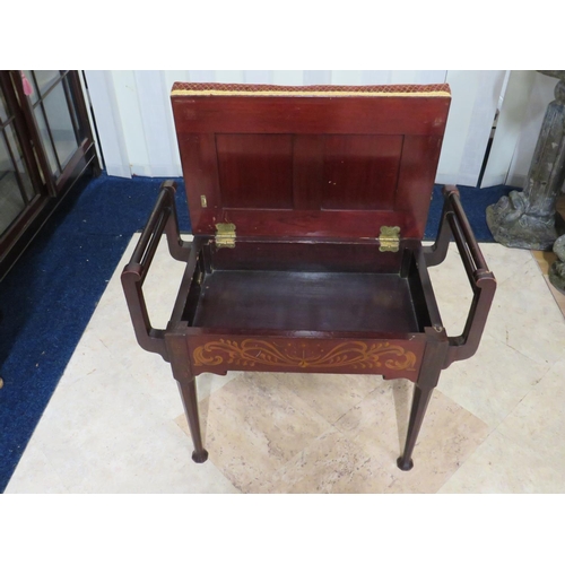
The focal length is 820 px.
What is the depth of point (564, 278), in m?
2.214
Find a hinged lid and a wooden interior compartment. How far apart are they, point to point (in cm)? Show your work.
Hinged lid: at (310, 157), depth ~ 165.6 cm
Wooden interior compartment: at (309, 287), depth ~ 176.9 cm
Gap in the image plane ~ 26.4 cm
Depth gap = 176.9 - 165.6 = 11.3 cm
Distance = sqrt(gap in the image plane**2 + depth gap**2) = sqrt(26.4**2 + 11.3**2) = 28.7 cm
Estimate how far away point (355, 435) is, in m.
1.825
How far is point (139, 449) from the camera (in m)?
1.811
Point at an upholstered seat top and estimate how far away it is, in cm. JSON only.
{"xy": [306, 89], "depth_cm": 158.1}
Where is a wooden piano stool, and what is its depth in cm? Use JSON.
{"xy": [309, 238], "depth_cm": 175.8}
